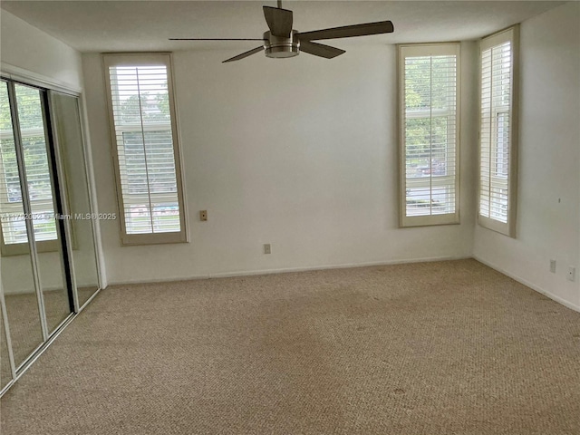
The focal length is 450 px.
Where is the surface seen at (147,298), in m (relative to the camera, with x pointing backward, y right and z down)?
(-4.41, -1.41, 0.80)

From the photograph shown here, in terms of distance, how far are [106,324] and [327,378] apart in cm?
207

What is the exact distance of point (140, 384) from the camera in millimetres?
2822

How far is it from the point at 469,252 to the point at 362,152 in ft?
5.83

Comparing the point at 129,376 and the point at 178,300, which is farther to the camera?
the point at 178,300

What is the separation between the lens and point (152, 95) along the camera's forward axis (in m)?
4.58

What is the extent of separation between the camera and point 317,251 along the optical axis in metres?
5.07

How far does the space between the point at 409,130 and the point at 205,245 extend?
257 centimetres

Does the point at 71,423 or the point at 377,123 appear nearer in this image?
the point at 71,423

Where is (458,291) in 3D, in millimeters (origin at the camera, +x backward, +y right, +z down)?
(-4207, 1583, 695)

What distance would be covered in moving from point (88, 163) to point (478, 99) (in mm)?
4167

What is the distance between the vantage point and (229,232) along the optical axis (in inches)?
194

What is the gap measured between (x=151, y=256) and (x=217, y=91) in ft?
6.25

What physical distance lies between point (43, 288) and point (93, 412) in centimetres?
132

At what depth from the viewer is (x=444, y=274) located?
4727mm

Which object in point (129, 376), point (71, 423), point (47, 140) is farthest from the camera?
point (47, 140)

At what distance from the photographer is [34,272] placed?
129 inches

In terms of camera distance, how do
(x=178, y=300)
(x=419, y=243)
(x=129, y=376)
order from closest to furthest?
(x=129, y=376) → (x=178, y=300) → (x=419, y=243)

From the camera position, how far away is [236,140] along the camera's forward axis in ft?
15.6

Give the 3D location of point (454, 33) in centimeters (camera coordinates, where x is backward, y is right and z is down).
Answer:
(-442, 163, -181)

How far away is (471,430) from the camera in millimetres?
2248

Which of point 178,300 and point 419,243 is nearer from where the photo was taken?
point 178,300

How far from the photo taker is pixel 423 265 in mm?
5062
